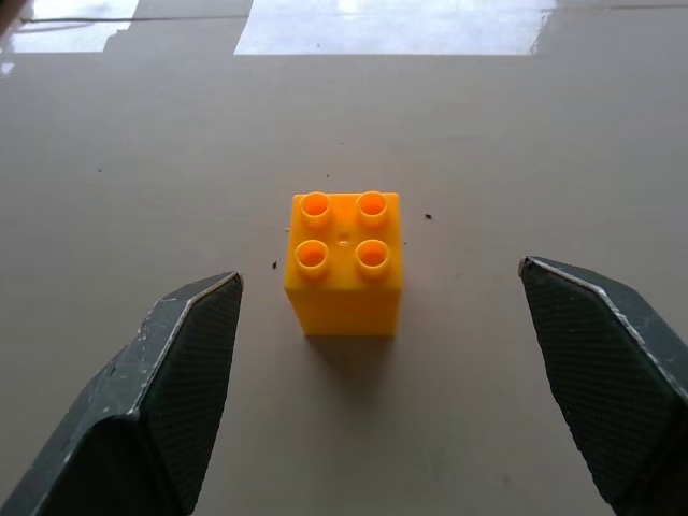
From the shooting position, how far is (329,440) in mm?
125

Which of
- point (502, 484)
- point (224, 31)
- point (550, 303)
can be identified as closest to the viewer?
point (550, 303)

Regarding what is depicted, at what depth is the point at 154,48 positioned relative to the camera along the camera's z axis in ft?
0.806

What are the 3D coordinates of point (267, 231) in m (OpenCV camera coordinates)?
(-0.030, -0.011, 0.167)

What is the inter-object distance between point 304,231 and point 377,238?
0.021 metres

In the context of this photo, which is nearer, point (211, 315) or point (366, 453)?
point (211, 315)

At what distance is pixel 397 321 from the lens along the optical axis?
0.145 meters

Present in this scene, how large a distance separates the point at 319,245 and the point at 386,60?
0.155 meters

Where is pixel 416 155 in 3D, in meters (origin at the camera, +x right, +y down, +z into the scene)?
(0.032, -0.046, 0.187)

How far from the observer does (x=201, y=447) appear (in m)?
0.073

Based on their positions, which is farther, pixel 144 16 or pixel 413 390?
pixel 144 16

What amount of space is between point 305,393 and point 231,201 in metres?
0.087

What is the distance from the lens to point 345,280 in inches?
4.48

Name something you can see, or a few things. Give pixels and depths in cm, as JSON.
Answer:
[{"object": "yellow cube", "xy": [344, 266], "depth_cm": 11.6}]

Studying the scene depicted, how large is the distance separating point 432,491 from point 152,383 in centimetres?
8.9

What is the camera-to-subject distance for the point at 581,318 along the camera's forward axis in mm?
76

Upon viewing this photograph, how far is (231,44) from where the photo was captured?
0.801ft

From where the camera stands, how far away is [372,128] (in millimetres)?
199
